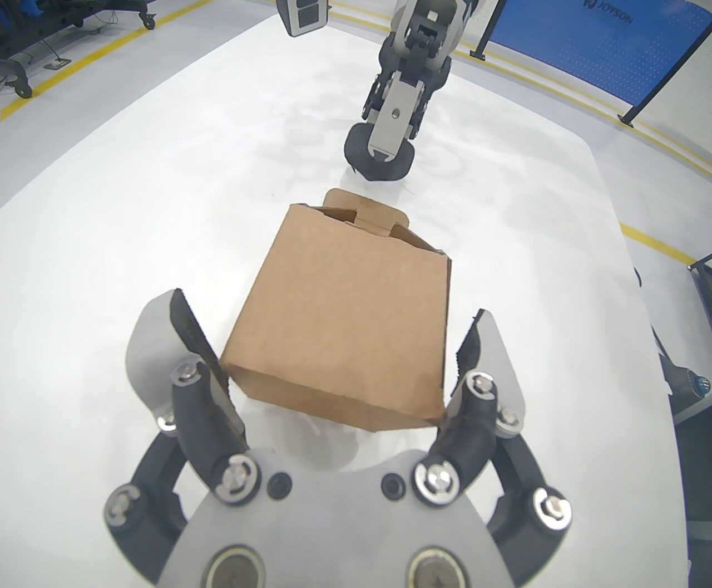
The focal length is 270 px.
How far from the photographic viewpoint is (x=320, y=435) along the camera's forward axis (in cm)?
15.2

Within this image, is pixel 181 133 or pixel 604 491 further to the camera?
pixel 181 133

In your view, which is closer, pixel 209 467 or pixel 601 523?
pixel 209 467

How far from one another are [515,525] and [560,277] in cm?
27.9

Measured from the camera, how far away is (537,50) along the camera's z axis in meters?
2.002

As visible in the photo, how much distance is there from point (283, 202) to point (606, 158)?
2572 millimetres

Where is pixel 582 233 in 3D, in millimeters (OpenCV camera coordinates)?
(290, -78, 304)

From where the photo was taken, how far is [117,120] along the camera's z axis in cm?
24.0

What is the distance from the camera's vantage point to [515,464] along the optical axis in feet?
0.237

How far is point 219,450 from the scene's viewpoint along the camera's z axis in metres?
0.064

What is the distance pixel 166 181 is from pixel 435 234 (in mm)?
240

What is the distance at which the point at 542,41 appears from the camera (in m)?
1.935

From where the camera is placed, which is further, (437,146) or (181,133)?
(437,146)

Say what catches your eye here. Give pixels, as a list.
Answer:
- board (628, 50)

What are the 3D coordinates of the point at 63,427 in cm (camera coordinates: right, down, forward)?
(-14.5, 6.7, 12.7)

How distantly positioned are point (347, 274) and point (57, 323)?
0.181 meters

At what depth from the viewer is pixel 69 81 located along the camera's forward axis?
1.211 meters

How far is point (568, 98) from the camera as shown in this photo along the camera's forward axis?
82.44 inches
